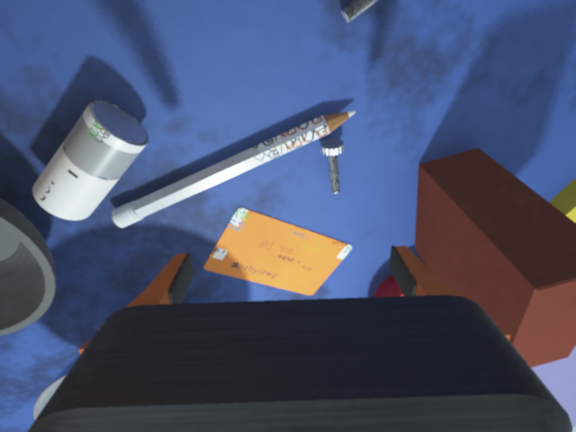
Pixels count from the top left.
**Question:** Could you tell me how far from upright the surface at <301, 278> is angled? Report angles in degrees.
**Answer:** roughly 90°

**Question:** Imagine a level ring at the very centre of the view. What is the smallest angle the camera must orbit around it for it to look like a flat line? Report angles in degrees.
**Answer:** roughly 50°

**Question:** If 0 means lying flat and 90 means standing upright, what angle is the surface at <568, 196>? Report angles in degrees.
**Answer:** roughly 90°

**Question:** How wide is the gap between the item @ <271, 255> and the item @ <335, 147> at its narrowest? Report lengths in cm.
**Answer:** roughly 3.3 centimetres

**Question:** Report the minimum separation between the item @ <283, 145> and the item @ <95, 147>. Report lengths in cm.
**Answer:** roughly 1.0 centimetres

